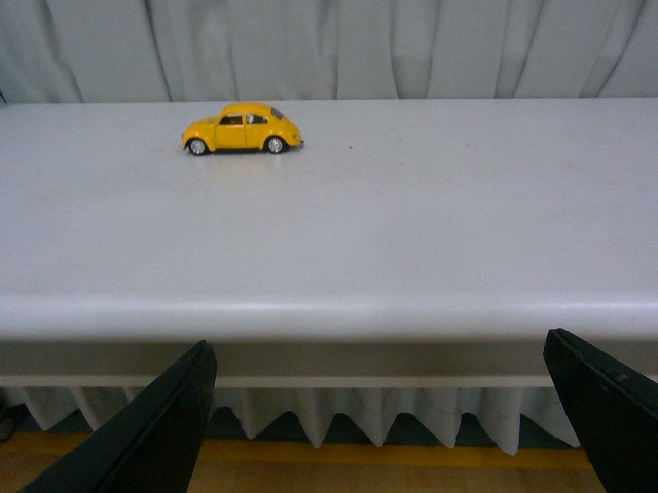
> From the camera's point of view, is the spot at pixel column 163, row 197 more than 20 cm away?
Yes.
> Tell me which of the spot at pixel column 416, row 222 and the spot at pixel column 389, row 310 sits nearer to the lens.
spot at pixel column 389, row 310
> Is the spot at pixel column 150, row 40 or the spot at pixel column 365, row 418 the nearer one?
spot at pixel column 150, row 40
